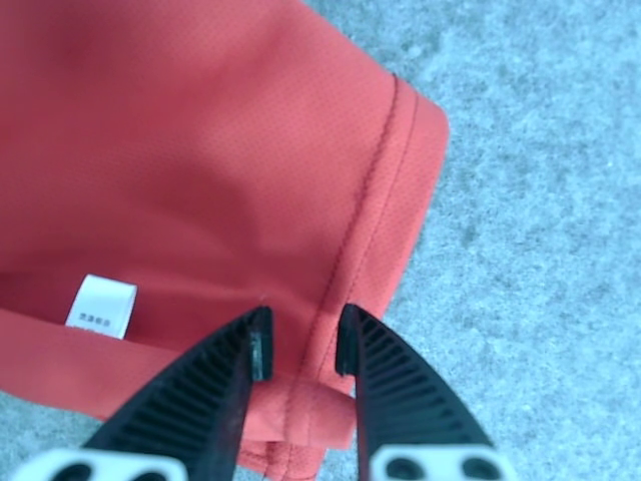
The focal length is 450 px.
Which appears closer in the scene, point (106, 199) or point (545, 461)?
point (106, 199)

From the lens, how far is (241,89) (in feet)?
0.410

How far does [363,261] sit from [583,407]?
3.97 inches

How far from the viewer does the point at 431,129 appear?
0.129m

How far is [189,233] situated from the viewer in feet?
0.439

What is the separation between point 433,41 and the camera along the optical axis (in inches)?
5.61

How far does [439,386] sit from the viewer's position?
0.290 ft

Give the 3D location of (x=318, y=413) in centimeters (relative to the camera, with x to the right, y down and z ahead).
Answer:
(0.1, 4.9, 12.5)

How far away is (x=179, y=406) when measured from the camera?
0.085 metres

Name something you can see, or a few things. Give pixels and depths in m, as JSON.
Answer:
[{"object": "white label", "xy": [101, 305], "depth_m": 0.133}]

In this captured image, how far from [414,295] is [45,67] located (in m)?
0.130

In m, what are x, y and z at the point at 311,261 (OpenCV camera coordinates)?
(-0.001, 0.007, 0.134)

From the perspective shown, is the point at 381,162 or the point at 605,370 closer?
the point at 381,162

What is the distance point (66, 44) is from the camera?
0.125 metres

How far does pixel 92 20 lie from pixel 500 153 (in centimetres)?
12.7

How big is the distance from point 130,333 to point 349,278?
0.067 metres

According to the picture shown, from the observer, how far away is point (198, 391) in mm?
89
